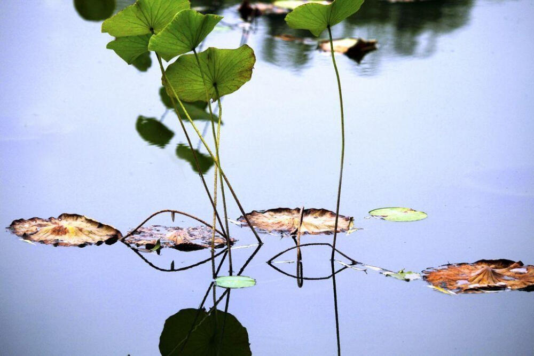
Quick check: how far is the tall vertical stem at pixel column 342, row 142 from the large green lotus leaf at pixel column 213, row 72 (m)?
0.52
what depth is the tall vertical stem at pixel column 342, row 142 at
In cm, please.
326
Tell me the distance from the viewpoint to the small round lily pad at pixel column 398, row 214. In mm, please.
3597
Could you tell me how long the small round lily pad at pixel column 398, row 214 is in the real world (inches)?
8
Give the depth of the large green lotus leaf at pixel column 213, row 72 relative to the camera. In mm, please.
3411
